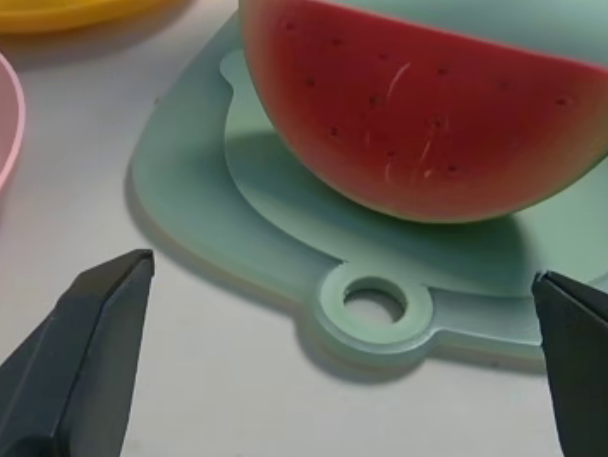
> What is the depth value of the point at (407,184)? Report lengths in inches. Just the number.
8.9
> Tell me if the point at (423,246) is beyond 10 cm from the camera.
Yes
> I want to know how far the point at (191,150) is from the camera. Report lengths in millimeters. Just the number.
268
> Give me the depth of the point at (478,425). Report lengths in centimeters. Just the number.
19.1
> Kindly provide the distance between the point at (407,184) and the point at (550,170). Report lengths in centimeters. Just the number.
4.5
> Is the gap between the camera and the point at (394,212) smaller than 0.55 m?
Yes
